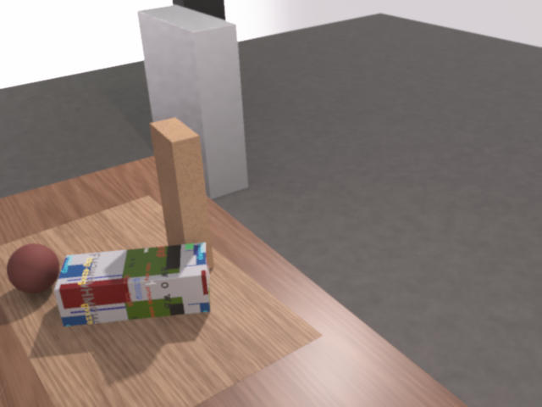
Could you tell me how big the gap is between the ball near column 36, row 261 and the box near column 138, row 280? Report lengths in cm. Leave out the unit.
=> 1.8
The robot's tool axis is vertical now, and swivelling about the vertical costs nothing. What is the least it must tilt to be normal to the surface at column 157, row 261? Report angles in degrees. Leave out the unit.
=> 0
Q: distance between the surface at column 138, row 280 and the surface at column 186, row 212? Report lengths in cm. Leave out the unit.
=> 11.2
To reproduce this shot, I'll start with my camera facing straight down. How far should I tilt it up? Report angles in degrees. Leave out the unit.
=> 61
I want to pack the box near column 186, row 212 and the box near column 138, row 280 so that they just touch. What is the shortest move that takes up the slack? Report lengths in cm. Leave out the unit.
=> 0.7
